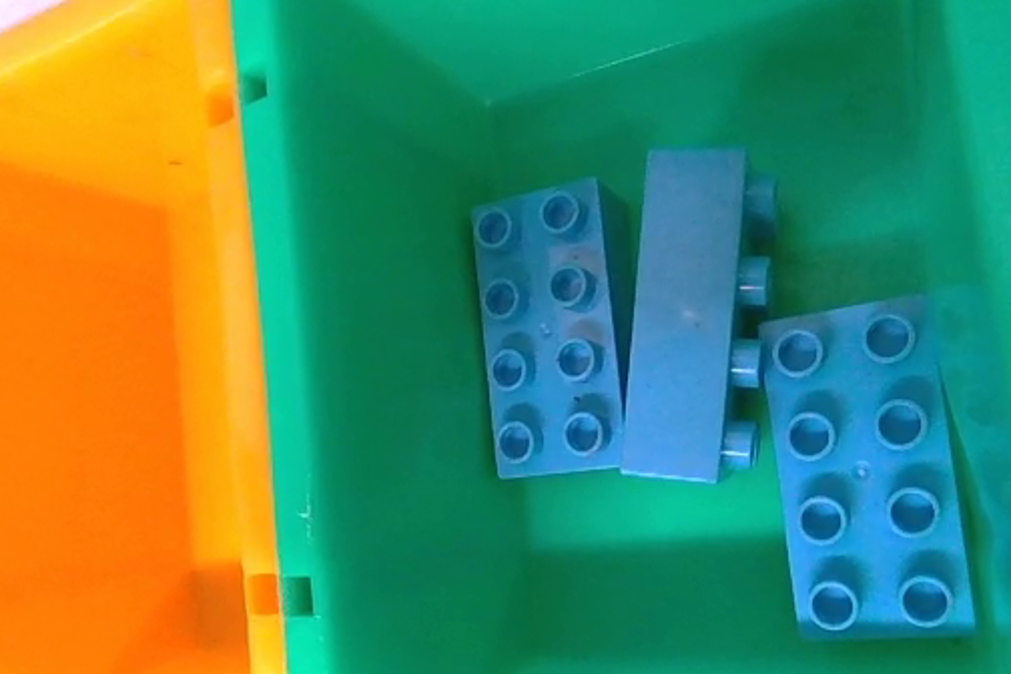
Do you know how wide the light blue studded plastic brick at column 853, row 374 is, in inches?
~1.2 in

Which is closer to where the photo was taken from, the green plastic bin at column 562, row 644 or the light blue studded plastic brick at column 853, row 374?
The light blue studded plastic brick

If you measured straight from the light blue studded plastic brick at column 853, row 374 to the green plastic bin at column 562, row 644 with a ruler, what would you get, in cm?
~9.4 cm

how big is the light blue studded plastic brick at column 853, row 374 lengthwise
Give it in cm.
~6.2 cm

